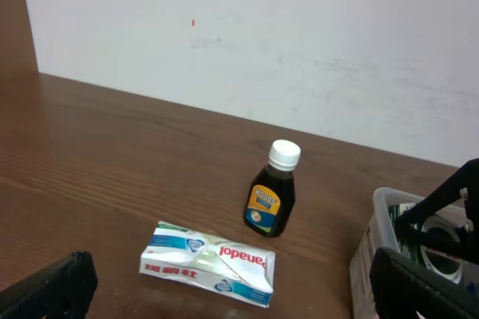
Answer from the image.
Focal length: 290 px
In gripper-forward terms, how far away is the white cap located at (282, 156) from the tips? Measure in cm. Close to 19.2 centimeters.
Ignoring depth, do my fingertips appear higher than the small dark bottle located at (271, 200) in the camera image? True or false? False.
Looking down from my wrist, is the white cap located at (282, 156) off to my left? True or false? false
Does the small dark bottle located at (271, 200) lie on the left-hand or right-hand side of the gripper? It's right for the small dark bottle located at (271, 200).
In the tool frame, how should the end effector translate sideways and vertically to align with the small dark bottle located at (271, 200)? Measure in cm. Aligning the claw with the small dark bottle located at (271, 200) in the gripper frame takes 4.8 centimeters right and 10.4 centimeters down.
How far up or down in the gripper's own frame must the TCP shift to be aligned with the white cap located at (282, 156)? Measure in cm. The up/down offset of the white cap located at (282, 156) from the tool axis, in the gripper's frame, is 5.1 centimeters down.
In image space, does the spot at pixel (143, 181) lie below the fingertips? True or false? False.
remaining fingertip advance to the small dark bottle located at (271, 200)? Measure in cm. Roughly 19.3 centimeters.
